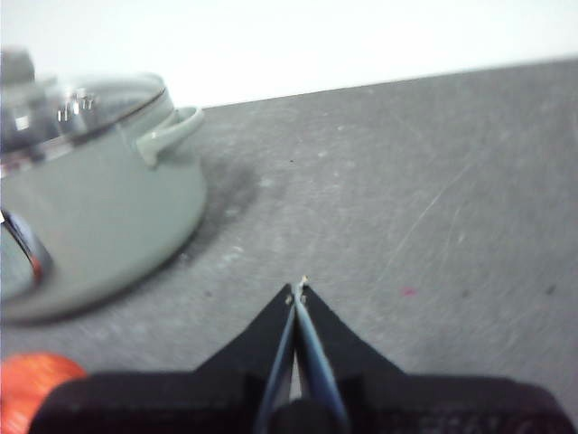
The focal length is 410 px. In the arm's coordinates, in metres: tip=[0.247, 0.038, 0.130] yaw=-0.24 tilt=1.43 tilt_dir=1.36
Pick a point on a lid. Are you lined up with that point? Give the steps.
Lid: pixel (29, 104)
Where the gripper would land if lowered straight down: below the image
Offset right in the image: about -0.215 m
Offset up in the image: about 0.234 m
Image right, in the arm's axes = (cos(yaw), sin(yaw)) = (cos(-0.24), sin(-0.24)) = (0.971, -0.238)
Image up, in the arm's axes = (-sin(yaw), cos(yaw)) = (0.238, 0.971)
Move = offset right * image right + offset up * image up = -0.215 * (0.971, -0.238) + 0.234 * (0.238, 0.971) = (-0.153, 0.278) m
Target = tip + move = (0.247, 0.038) + (-0.153, 0.278) = (0.094, 0.316) m
Distance to move = sqrt((-0.153)^2 + 0.278^2) = 0.317 m
Lined up (within 0.02 m)? 0.317 >= 0.02, so no
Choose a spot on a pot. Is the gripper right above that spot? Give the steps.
Pot: pixel (105, 187)
Where the gripper would land if lowered straight down: below the image
Offset right in the image: about -0.146 m
Offset up in the image: about 0.168 m
Image right, in the arm's axes = (cos(yaw), sin(yaw)) = (cos(-0.24), sin(-0.24)) = (0.971, -0.238)
Image up, in the arm's axes = (-sin(yaw), cos(yaw)) = (0.238, 0.971)
Move = offset right * image right + offset up * image up = -0.146 * (0.971, -0.238) + 0.168 * (0.238, 0.971) = (-0.102, 0.198) m
Target = tip + move = (0.247, 0.038) + (-0.102, 0.198) = (0.145, 0.236) m
Distance to move = sqrt((-0.102)^2 + 0.198^2) = 0.223 m
Lined up (within 0.02 m)? 0.223 >= 0.02, so no
